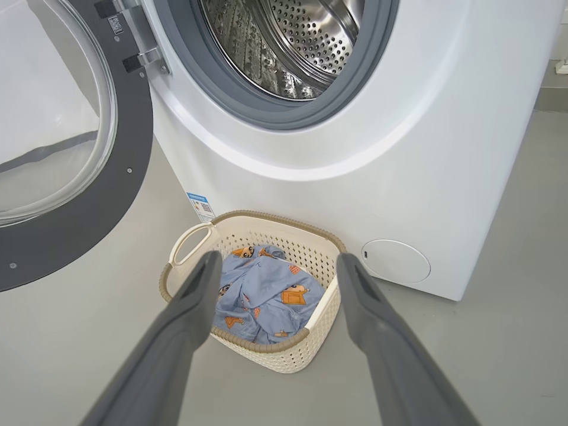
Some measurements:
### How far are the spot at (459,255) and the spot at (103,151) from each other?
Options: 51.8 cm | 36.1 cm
51.8 cm

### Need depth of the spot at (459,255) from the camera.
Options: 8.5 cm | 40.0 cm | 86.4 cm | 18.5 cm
40.0 cm

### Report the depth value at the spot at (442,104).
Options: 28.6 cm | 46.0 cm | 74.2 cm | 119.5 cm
28.6 cm

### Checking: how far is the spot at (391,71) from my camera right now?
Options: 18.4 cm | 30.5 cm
30.5 cm

